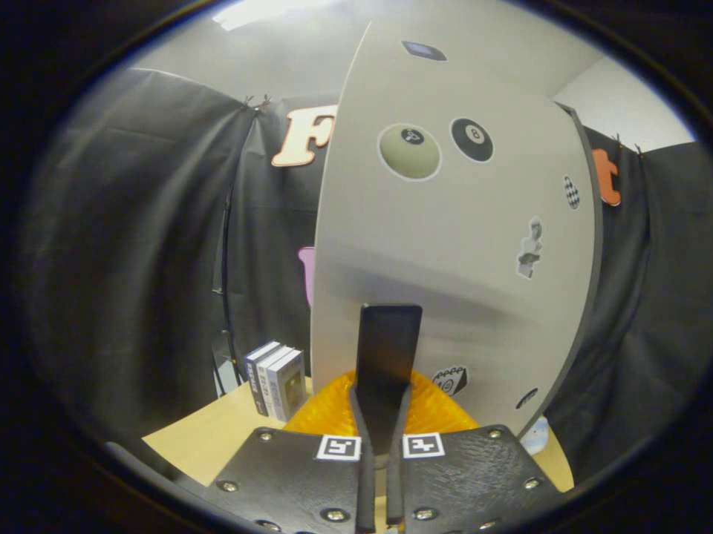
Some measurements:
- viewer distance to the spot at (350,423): 8.0cm
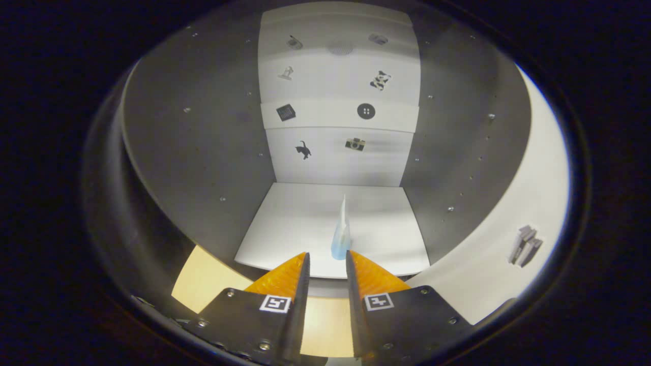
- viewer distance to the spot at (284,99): 30.0cm
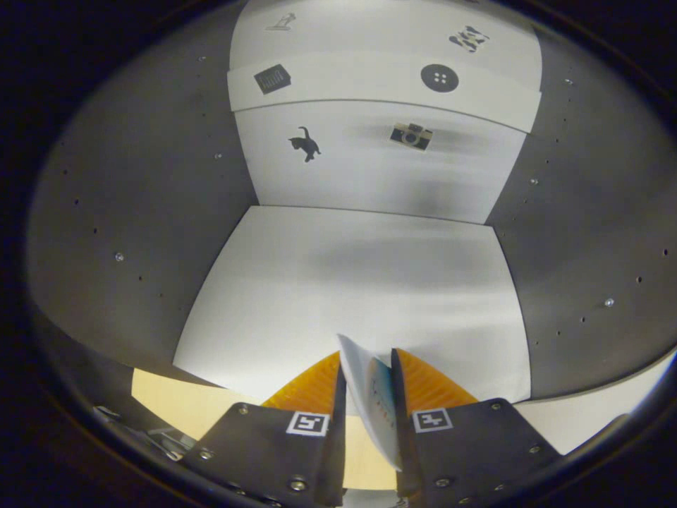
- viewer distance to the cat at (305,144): 24.4cm
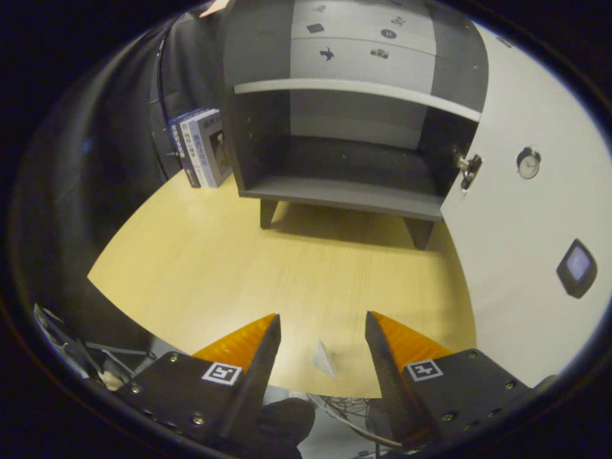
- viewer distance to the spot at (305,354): 25.2cm
